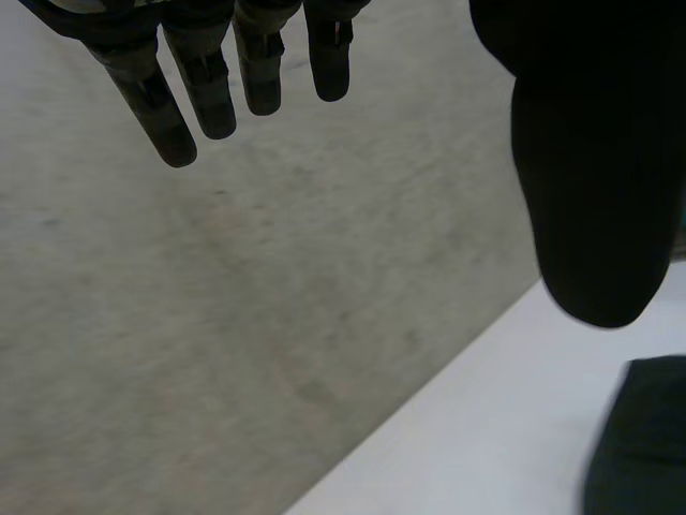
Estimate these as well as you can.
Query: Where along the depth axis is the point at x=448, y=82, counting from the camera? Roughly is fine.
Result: 33 inches
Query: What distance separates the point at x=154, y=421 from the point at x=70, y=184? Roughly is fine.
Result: 13 inches
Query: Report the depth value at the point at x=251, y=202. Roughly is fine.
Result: 25 inches
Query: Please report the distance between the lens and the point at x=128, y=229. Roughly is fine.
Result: 22 inches
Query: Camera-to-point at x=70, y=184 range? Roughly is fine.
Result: 22 inches
